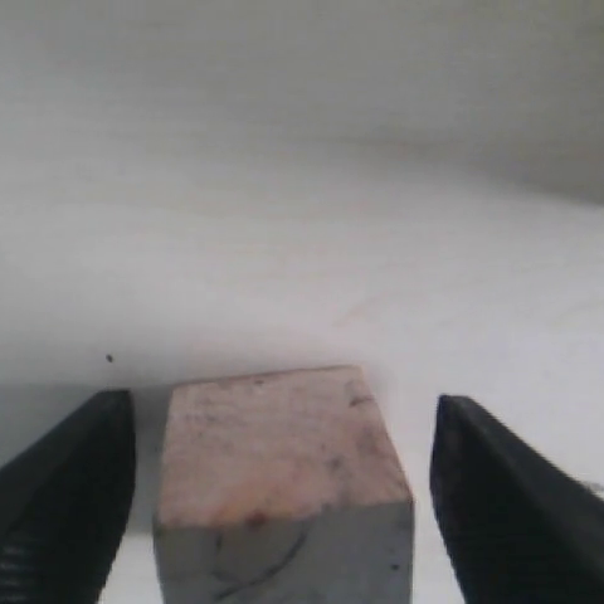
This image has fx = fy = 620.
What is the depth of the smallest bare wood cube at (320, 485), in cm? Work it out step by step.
Physical size ≈ 3.8 cm
Edge pixels: (161, 485), (408, 485)
Size in the image = 408 − 161 = 247 px
Distance = focal length × physical size ÷ size in the image = 620 × 3.8 ÷ 247 = 9.5 cm
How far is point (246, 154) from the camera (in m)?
0.11
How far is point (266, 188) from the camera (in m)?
0.11
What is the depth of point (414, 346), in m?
0.13
